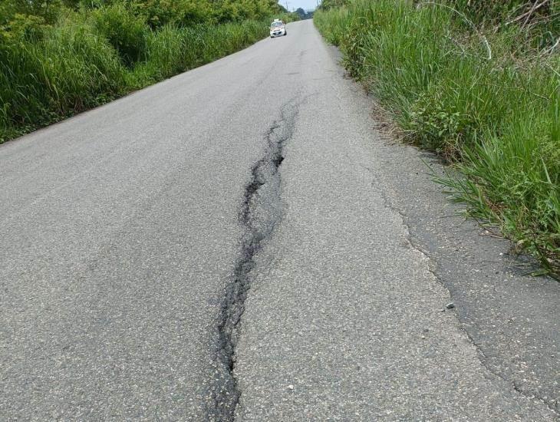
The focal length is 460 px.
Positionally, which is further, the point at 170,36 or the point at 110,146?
the point at 170,36

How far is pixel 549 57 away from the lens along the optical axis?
3.93 metres

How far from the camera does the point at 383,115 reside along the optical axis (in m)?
5.69

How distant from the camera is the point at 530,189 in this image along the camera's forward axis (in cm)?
260

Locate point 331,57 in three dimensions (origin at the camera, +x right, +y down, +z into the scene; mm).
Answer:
(1543, -4559, 13734)

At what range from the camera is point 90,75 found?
977 centimetres

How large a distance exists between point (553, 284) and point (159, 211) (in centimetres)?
268

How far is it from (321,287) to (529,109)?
2113mm

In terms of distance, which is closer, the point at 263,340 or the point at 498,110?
the point at 263,340

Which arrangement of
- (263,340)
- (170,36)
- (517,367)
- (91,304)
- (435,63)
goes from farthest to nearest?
1. (170,36)
2. (435,63)
3. (91,304)
4. (263,340)
5. (517,367)

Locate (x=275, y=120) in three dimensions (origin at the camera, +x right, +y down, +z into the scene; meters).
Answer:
(-0.06, -1.21, 6.18)

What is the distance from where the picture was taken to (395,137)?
486 centimetres

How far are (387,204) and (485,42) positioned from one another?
7.20 ft

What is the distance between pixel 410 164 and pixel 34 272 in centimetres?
304

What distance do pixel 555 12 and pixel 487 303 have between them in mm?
4095

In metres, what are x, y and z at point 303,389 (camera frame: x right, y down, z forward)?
(0.09, 0.68, 1.76)

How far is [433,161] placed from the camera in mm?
4062

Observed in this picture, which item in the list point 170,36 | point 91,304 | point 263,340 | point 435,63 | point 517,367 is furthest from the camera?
point 170,36

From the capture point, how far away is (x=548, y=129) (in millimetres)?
2814

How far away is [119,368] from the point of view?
1.97 meters

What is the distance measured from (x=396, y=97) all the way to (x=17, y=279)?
402 cm

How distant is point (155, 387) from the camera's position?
184 centimetres

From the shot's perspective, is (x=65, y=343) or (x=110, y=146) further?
(x=110, y=146)
